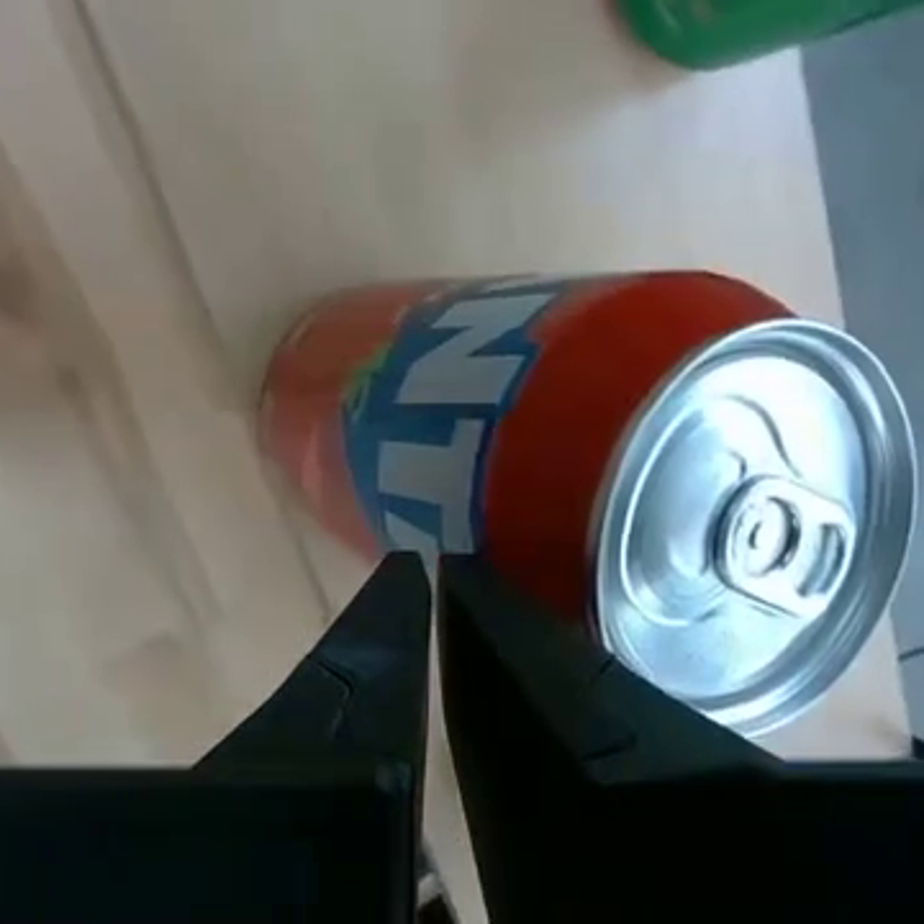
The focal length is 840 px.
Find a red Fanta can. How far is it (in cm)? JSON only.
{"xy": [622, 432], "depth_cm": 9.9}
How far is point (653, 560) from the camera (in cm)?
10.7
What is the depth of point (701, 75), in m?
0.239
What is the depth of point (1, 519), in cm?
32.3
